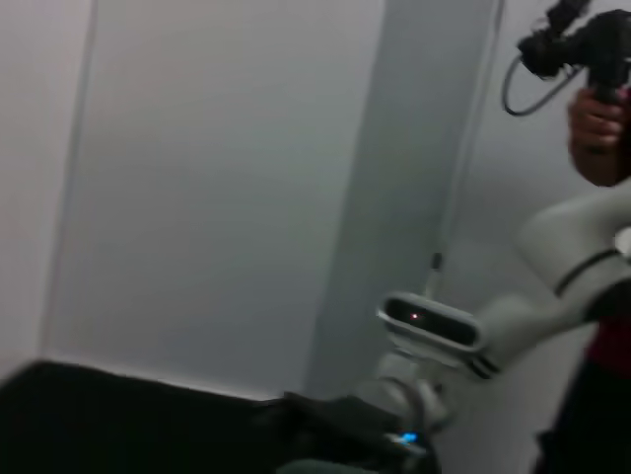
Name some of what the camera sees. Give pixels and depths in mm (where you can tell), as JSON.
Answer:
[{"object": "pale wall", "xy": [217, 178], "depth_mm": 951}, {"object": "white arm segment", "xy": [552, 285]}]

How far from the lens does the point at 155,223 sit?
3.099 ft

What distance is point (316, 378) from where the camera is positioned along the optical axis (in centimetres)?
105.8

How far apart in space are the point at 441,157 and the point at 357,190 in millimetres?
165

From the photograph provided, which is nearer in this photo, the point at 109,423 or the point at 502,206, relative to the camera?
the point at 109,423

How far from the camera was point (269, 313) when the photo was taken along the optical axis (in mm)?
1009

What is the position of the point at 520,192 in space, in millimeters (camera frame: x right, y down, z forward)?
(393, -89, 1124)

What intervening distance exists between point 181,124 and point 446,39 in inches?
18.23

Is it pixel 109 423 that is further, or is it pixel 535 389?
pixel 535 389

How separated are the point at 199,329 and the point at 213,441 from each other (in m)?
0.23

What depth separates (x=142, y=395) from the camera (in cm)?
90.4

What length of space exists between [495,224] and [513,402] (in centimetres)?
32.9

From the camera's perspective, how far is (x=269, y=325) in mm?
1012

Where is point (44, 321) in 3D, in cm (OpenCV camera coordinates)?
(-40.8, 12.6, 93.7)

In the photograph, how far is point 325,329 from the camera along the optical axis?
3.428ft

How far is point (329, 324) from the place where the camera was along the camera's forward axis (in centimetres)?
104.6

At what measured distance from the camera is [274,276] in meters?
1.00
